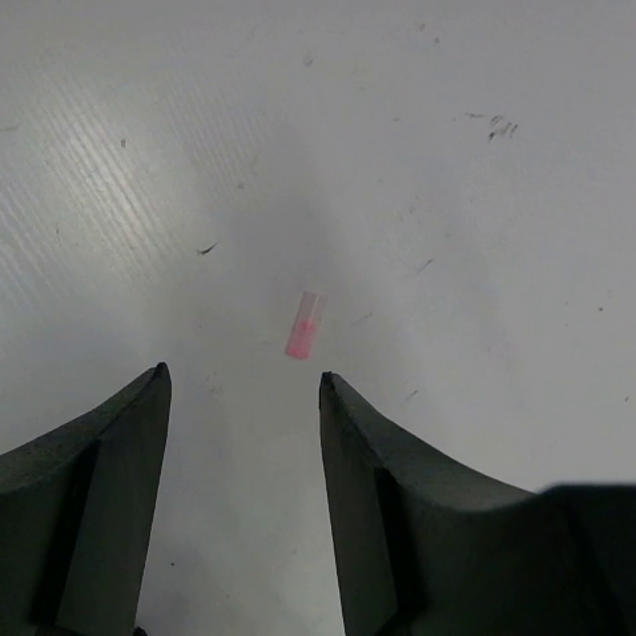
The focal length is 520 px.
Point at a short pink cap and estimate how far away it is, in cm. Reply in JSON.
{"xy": [302, 326], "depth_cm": 31.0}
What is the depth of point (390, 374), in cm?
33.5
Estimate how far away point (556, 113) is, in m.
0.357
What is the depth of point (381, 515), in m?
0.073
